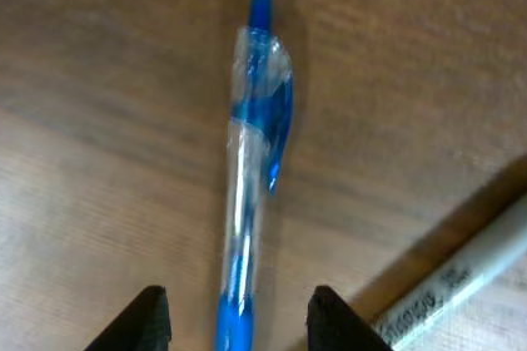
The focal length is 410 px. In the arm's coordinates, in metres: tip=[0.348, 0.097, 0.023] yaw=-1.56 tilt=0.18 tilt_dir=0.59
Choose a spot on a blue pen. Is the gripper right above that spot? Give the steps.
Blue pen: pixel (260, 67)
Going straight down, the gripper lands at: (251, 239)
Error right in the picture ≈ 0.003 m
Error up in the picture ≈ 0.053 m
Picture right, in the arm's axes = (cos(yaw), sin(yaw)) = (cos(-1.56), sin(-1.56)) = (0.011, -1.000)
Picture up, in the arm's axes = (-sin(yaw), cos(yaw)) = (1.000, 0.011)
Move = error right × picture right + error up × picture up = 0.003 × (0.011, -1.000) + 0.053 × (1.000, 0.011) = (0.053, -0.002) m
Target = tip + move = (0.348, 0.097) + (0.053, -0.002) = (0.401, 0.095) m
Length of the move = √(0.053² + (-0.002)²) = 0.053 m
Lined up (within 0.02 m)? 0.053 ≥ 0.02, so no
